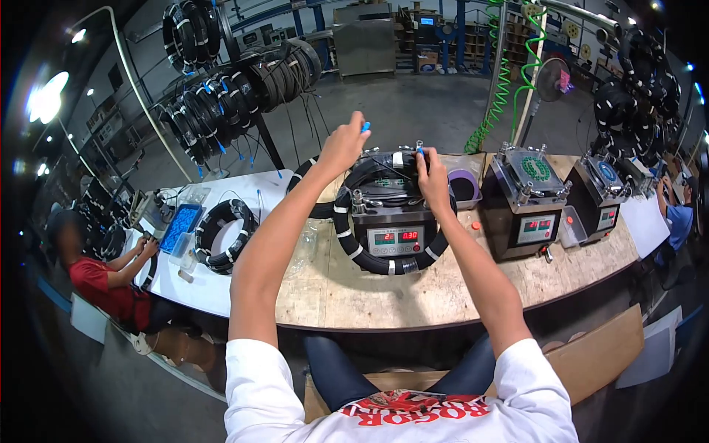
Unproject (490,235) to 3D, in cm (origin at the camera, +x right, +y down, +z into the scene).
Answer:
(43.4, 10.6, 73.1)

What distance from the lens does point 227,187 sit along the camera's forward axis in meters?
1.10

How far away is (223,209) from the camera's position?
2.745ft

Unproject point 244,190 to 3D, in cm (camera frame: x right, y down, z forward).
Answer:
(-63.9, -8.1, 103.6)

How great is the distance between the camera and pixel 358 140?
1.483 ft

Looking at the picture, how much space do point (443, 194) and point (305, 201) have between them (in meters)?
0.28

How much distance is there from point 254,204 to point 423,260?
788 mm

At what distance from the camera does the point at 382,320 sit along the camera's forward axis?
606 millimetres

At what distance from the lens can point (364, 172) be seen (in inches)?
21.08

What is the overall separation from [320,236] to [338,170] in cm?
44.6

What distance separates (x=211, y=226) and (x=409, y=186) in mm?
882

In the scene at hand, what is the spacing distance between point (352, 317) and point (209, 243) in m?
0.73

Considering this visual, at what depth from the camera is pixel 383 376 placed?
605 millimetres

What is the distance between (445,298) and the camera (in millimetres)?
625

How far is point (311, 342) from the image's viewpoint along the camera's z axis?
2.137ft

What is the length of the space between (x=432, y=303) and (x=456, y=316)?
0.09 metres

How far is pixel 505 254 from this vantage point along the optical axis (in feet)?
2.15

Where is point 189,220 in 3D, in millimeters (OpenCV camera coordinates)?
(-1002, 76, 964)
